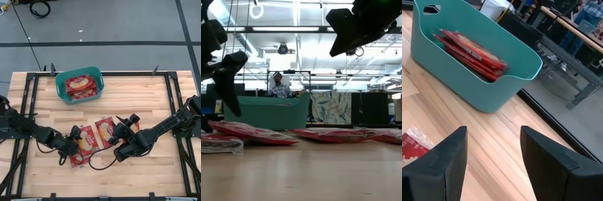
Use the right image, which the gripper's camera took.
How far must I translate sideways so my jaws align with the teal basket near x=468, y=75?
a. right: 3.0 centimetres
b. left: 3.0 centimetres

b

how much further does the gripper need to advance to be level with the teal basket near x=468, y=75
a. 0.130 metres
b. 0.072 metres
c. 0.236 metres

c

